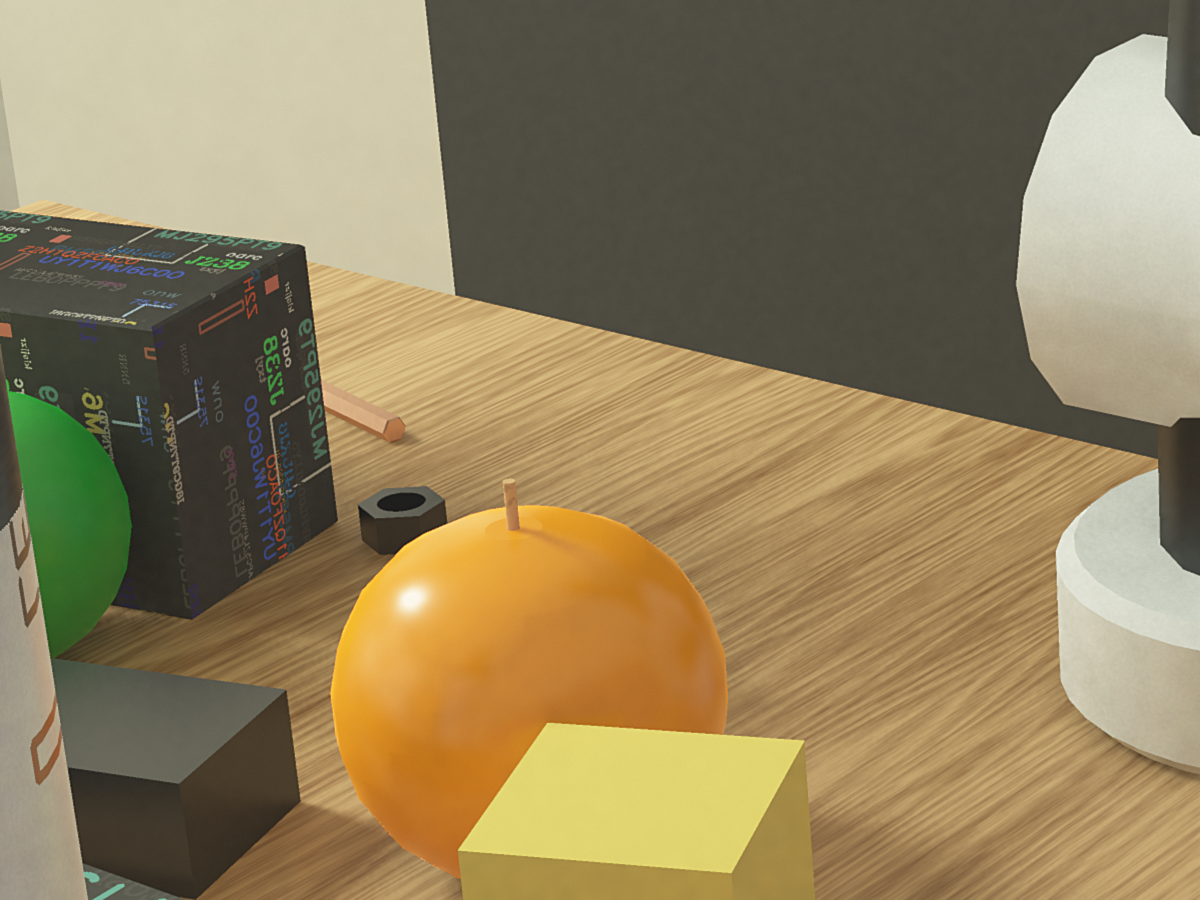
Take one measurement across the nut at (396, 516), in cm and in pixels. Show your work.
Real size ≈ 2.1 cm
Opposite edges: (362, 536), (436, 494)
Size in pixels = √((436 − 362)² + (536 − 494)²) = 85 px
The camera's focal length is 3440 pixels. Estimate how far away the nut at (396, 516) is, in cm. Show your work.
Distance = focal length × real size ÷ size in pixels = 3440 × 2.1 ÷ 85 = 85.0 cm
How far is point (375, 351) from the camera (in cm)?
100.0
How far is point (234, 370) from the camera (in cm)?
83.5
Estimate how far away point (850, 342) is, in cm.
121.0
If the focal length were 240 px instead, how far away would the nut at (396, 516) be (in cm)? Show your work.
Distance = focal length × real size ÷ size in pixels = 240 × 2.1 ÷ 85 = 5.9 cm
